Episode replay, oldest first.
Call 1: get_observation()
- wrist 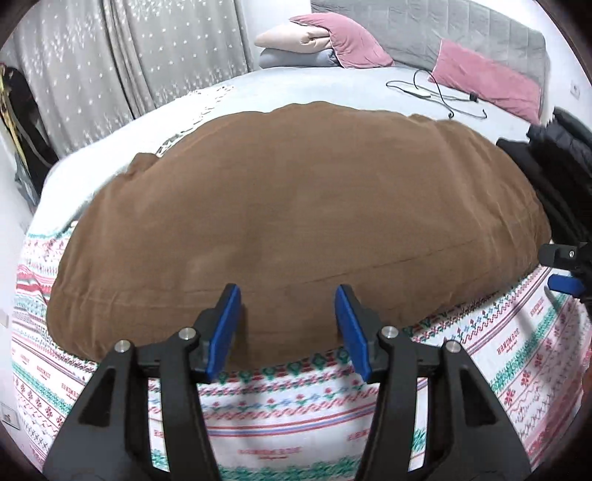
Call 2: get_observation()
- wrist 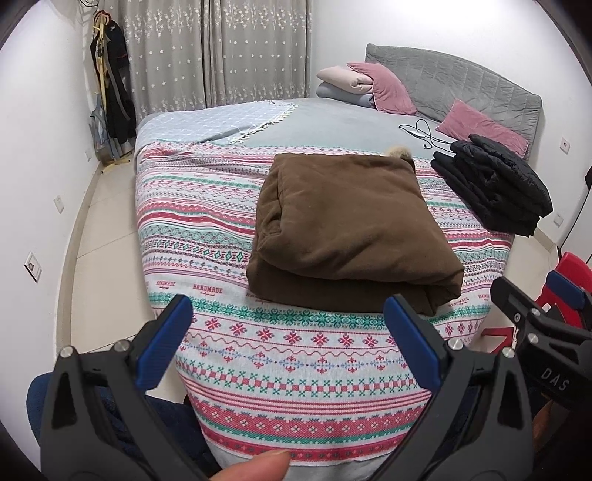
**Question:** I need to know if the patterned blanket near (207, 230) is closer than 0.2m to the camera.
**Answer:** nope

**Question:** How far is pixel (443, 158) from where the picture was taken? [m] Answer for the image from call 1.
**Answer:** 0.191

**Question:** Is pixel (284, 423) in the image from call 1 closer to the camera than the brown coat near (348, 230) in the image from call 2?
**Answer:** yep

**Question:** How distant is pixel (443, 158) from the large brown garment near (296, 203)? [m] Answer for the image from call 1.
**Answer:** 0.172

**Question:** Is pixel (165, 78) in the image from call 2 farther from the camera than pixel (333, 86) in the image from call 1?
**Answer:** yep

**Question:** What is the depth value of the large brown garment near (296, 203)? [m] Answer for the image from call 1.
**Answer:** 0.167

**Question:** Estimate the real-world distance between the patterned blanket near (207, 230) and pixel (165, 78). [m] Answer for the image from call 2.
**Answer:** 2.214

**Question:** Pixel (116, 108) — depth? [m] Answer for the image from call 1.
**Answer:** 1.277

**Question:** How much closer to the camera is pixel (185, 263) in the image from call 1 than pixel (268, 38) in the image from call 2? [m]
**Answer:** 1.722

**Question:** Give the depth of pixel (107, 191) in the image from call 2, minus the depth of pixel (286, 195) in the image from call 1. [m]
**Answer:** 1.124

